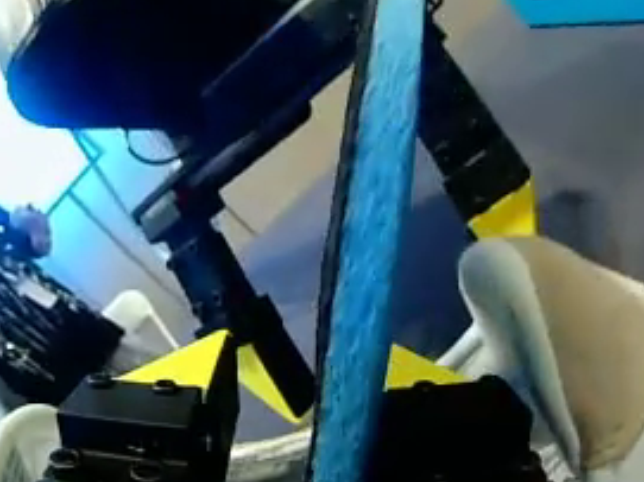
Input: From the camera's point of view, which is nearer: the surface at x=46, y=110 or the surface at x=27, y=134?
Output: The surface at x=46, y=110 is closest.
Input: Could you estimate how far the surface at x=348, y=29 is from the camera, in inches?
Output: 5.3 inches or so.
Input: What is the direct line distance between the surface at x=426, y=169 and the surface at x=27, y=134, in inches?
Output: 63.9 inches or so.
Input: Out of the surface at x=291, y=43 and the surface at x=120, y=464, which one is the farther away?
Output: The surface at x=291, y=43 lies farther out.
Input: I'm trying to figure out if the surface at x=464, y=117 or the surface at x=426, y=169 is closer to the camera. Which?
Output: It's the surface at x=464, y=117.
